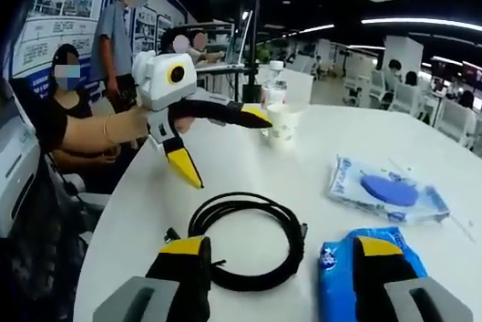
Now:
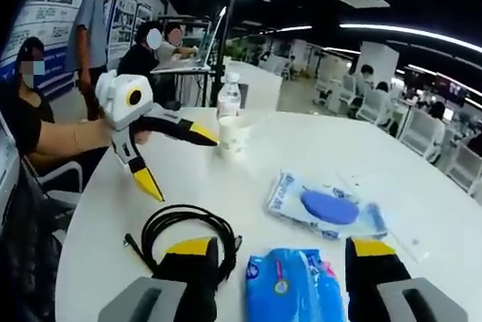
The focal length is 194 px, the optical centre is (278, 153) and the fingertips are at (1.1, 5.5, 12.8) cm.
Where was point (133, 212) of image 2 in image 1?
[173, 205]
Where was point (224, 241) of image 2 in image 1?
[288, 230]
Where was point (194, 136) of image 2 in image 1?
[246, 117]
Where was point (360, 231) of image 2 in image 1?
[424, 211]
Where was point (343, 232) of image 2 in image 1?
[409, 213]
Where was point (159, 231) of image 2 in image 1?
[210, 223]
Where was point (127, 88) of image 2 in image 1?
[168, 64]
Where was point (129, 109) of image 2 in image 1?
[170, 88]
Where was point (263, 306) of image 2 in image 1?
[344, 299]
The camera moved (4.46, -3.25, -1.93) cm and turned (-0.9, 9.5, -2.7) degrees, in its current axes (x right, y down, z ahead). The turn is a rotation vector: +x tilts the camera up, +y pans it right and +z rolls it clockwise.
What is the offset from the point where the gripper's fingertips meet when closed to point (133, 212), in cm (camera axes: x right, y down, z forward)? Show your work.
Same point in image 1: (173, 205)
Lens distortion: too large to triangulate
Depth ≈ 23.5 cm
Right of the camera ≈ -23.2 cm
Down from the camera ≈ 9.4 cm
From the fingertips = (right, down, depth) - fingertips = (-23.2, 9.4, 23.5) - (1.1, 5.5, 12.8) = (-24.3, 3.9, 10.7) cm
Would closing now pinch that exact spot? no
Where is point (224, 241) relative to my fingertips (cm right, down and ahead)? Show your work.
Same point in image 1: (288, 230)
Lens distortion: too large to triangulate
Depth ≈ 23.5 cm
Right of the camera ≈ -7.3 cm
Down from the camera ≈ 11.8 cm
From the fingertips = (right, down, depth) - fingertips = (-7.3, 11.8, 23.5) - (1.1, 5.5, 12.8) = (-8.4, 6.3, 10.7) cm
Would closing now pinch that exact spot? no
